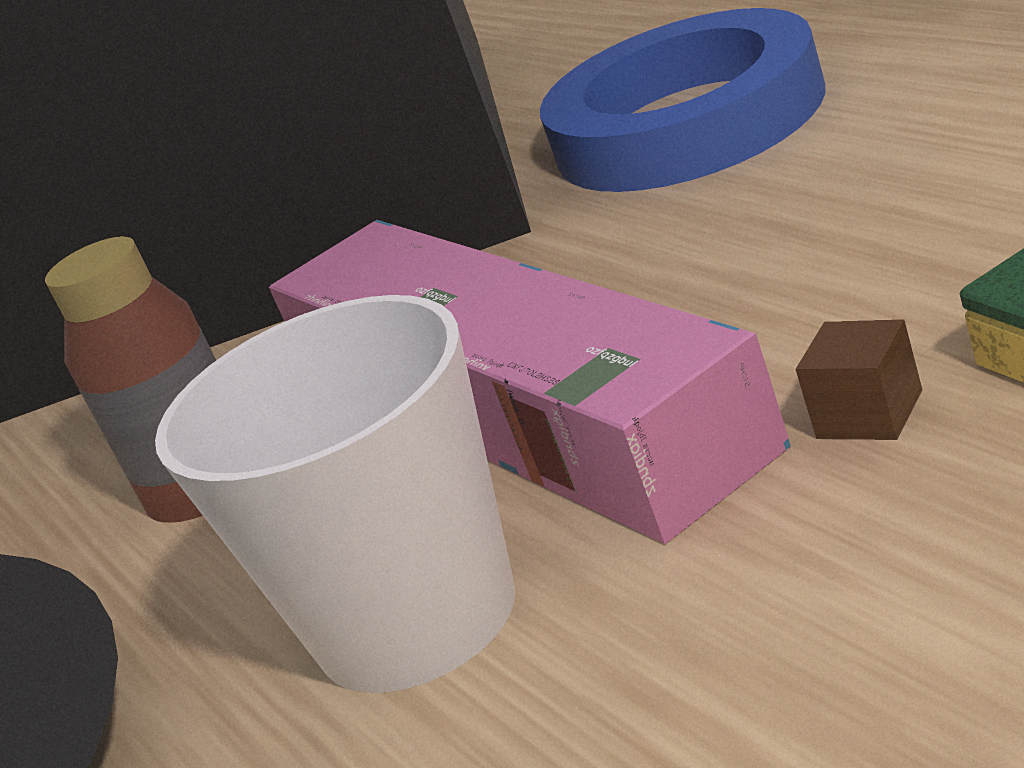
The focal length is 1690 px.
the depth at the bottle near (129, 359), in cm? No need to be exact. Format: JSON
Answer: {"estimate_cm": 52}
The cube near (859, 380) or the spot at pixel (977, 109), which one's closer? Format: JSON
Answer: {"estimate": "cube near (859, 380)"}
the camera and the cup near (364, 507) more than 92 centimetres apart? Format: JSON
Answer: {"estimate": false}
